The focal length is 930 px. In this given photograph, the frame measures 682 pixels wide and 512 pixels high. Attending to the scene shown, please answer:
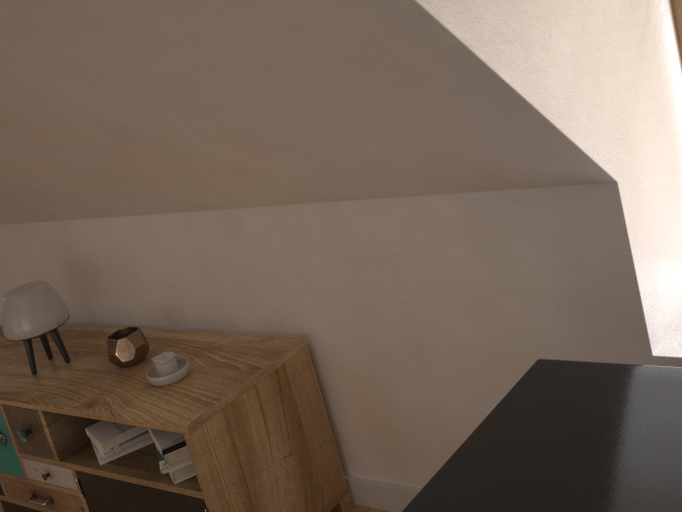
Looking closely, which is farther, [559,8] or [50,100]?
[50,100]

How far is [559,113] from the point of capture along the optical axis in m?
2.03

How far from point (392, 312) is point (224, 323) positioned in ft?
2.45

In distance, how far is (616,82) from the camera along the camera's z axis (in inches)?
90.0

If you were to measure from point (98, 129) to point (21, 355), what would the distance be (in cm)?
144

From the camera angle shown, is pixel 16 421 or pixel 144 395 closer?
pixel 144 395

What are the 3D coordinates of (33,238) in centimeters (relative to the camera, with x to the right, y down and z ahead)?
(-129, -7, 384)

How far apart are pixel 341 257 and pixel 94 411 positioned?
0.91 meters

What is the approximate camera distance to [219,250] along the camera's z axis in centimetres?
319

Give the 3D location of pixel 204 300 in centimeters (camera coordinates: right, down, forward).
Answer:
(-49, 16, 334)

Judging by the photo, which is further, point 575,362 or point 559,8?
point 559,8

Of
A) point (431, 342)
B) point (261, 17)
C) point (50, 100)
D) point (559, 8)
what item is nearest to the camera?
point (261, 17)

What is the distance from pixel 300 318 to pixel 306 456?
1.45 ft

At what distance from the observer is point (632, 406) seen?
5.29ft

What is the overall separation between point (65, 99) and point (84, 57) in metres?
0.31

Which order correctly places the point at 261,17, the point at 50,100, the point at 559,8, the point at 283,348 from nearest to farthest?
the point at 261,17 < the point at 559,8 < the point at 50,100 < the point at 283,348

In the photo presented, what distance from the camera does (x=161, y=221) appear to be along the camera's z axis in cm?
331

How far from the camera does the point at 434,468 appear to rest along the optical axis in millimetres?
2996

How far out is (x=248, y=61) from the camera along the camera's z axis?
195 centimetres

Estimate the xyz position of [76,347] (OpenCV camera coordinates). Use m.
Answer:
(-1.02, 0.35, 3.56)

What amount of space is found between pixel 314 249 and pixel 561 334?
31.9 inches

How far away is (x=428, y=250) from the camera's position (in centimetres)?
268

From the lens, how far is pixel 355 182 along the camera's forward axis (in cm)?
260
